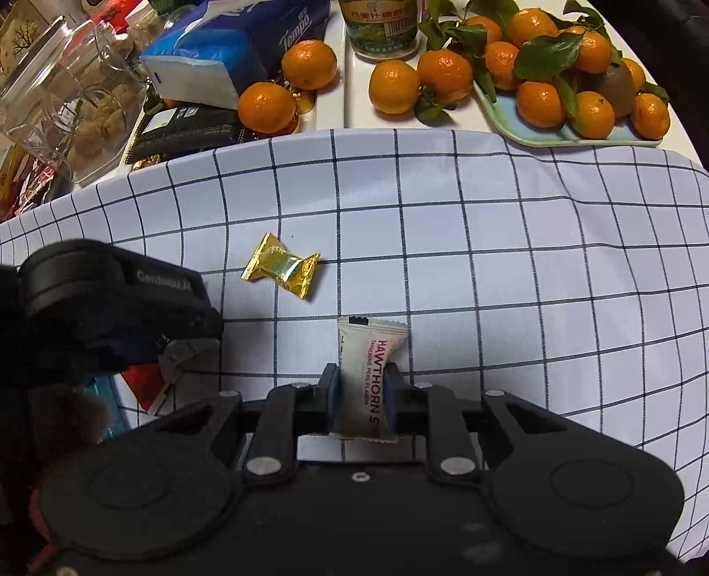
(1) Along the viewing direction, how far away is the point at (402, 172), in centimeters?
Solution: 20.9 cm.
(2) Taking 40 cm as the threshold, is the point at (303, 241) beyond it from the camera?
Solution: No.
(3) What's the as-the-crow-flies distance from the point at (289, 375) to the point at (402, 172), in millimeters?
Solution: 149 mm.
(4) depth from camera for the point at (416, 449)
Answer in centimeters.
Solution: 15.9 cm.
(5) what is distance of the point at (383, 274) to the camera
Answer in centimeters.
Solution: 20.0 cm.
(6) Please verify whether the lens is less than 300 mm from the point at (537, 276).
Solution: Yes.
